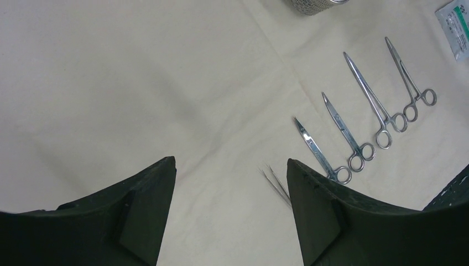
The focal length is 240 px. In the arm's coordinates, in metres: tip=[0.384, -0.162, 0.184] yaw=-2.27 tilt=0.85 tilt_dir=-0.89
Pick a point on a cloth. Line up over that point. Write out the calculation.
Cloth: pixel (142, 80)
Where the gripper would land: (205, 143)
Offset right in the picture: about -0.075 m
Offset up in the picture: about 0.077 m
Picture right, in the arm's axes = (cos(yaw), sin(yaw)) = (cos(-2.27), sin(-2.27)) = (-0.644, -0.765)
Picture up, in the arm's axes = (-sin(yaw), cos(yaw)) = (0.765, -0.644)
Move = offset right * picture right + offset up * picture up = -0.075 * (-0.644, -0.765) + 0.077 * (0.765, -0.644) = (0.107, 0.008) m
Target = tip + move = (0.384, -0.162) + (0.107, 0.008) = (0.491, -0.154) m
Distance to move = sqrt(0.107^2 + 0.008^2) = 0.107 m
Lined up before the move (within 0.02 m)? 0.107 >= 0.02, so no
